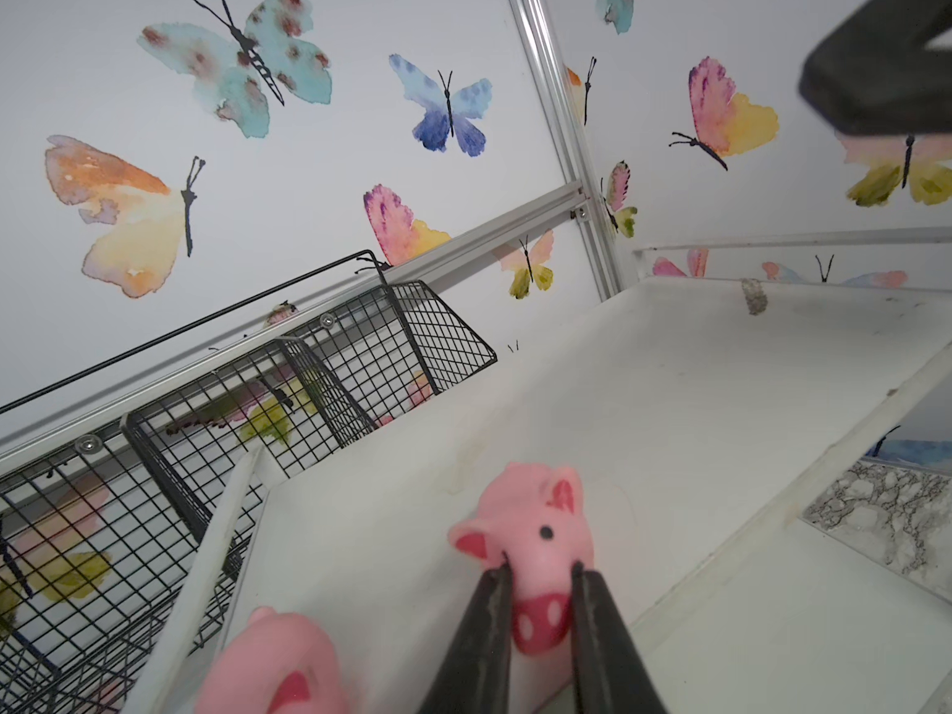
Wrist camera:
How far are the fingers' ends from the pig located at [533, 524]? approx. 13 mm
